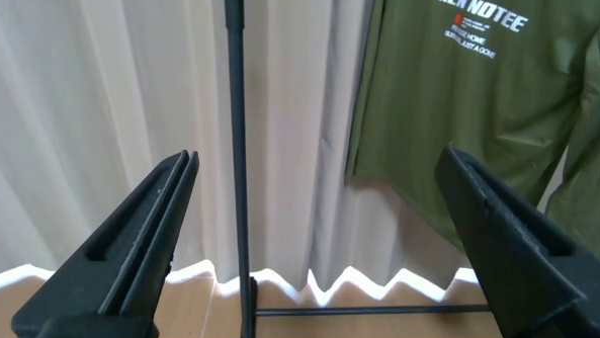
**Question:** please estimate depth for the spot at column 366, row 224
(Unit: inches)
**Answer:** Approximately 36.0 inches

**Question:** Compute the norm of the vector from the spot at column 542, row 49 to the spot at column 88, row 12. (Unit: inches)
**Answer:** Approximately 29.1 inches

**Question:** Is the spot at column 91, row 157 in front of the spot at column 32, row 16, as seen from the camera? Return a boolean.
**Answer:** False

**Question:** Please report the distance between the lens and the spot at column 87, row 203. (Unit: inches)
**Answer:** Approximately 33.8 inches

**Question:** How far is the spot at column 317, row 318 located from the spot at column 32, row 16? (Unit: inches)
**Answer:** Approximately 37.4 inches

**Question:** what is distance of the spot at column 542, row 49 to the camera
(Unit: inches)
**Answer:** Approximately 16.8 inches

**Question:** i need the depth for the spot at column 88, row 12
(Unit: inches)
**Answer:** Approximately 24.2 inches

